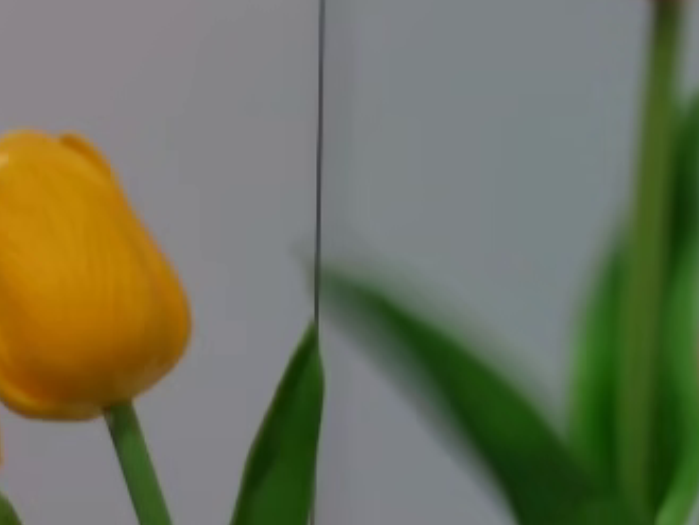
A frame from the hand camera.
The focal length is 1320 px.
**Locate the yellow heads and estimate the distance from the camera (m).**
column 71, row 271, 0.195 metres

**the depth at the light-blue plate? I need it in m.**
Light-blue plate not visible

